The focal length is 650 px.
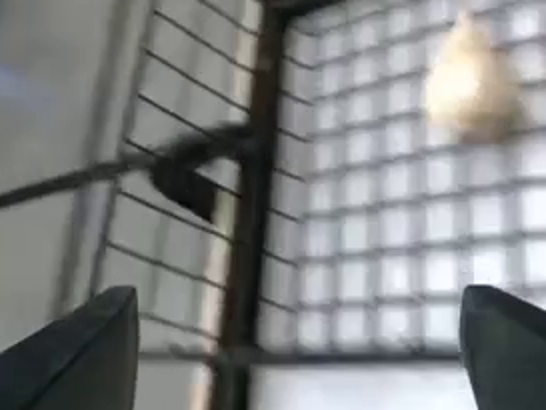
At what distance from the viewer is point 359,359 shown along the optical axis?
31.9 centimetres

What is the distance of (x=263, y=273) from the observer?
0.377 m

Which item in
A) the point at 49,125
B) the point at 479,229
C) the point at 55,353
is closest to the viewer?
the point at 55,353

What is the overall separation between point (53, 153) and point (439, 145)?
192.7 centimetres

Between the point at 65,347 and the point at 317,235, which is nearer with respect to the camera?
the point at 65,347

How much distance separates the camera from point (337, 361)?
32.4 centimetres

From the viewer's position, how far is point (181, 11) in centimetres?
188.1

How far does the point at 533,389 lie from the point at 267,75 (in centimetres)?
35.4

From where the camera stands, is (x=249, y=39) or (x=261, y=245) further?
(x=249, y=39)

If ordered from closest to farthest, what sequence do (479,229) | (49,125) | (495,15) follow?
(479,229), (495,15), (49,125)

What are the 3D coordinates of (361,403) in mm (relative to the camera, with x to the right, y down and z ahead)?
(43, 97, 319)

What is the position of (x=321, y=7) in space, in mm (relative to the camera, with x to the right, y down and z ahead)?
(31, -130, 429)

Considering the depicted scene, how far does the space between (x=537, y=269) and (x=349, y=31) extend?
0.629 ft

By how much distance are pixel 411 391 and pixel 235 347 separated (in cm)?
10.4

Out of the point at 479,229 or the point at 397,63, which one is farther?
the point at 397,63

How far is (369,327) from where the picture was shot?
329 millimetres

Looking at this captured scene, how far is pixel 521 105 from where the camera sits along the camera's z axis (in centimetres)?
32.1

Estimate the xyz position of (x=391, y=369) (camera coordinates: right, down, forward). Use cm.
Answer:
(5.7, 8.0, 31.7)

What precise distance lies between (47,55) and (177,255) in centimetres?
122.3

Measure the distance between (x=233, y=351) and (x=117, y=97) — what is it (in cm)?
173.6

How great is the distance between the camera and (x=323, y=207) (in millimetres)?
371

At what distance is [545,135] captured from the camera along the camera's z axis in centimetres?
31.1

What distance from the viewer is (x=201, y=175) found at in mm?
429
